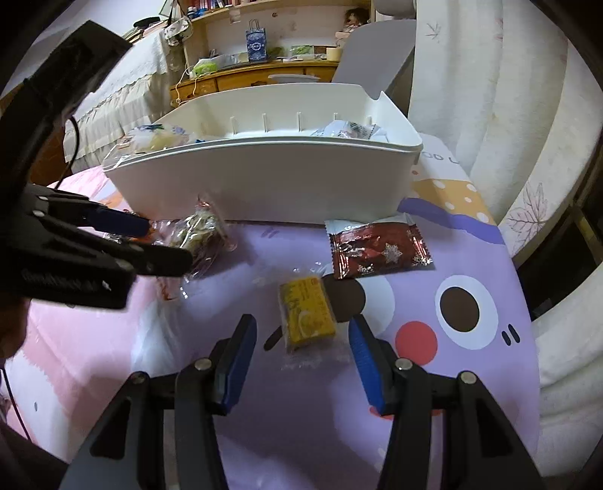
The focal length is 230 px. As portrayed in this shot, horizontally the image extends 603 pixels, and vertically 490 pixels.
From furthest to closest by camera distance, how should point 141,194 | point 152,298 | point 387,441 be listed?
point 141,194 → point 152,298 → point 387,441

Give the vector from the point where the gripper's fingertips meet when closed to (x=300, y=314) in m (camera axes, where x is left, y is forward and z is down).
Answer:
(0.002, 0.004, -0.004)

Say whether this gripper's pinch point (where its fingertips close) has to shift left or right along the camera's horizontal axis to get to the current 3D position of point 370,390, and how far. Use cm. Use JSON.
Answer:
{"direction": "right", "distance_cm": 2.3}

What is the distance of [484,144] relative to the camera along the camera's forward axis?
21.2 cm

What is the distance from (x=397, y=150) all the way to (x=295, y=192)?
0.08 meters

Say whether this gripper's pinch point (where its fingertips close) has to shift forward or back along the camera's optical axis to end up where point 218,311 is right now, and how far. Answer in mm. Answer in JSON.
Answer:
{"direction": "forward", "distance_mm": 29}

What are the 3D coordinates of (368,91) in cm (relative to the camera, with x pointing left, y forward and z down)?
(-20.3, 55.7, -52.3)

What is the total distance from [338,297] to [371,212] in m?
0.07

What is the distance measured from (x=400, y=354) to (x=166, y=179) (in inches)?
9.11

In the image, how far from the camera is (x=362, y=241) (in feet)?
0.56

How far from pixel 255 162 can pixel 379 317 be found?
0.14m

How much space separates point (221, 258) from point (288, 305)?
8.4 cm

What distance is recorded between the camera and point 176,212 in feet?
0.68

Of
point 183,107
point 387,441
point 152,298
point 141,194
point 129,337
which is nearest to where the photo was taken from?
point 387,441

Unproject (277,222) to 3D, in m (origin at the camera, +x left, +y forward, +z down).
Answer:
(0.023, 0.211, -0.035)

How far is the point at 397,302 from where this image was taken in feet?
0.51

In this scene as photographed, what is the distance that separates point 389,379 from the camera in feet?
0.21

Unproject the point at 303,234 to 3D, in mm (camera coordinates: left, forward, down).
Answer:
(-1, 200, -22)

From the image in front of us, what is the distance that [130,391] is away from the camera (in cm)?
5.0

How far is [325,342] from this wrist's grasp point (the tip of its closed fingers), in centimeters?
2.5

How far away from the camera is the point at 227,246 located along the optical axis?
17.9cm

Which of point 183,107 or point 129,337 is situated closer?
point 129,337

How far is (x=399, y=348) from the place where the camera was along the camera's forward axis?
5.32 inches

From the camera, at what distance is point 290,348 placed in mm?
137

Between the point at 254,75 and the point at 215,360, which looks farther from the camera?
the point at 254,75

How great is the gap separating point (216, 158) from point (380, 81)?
63.4cm
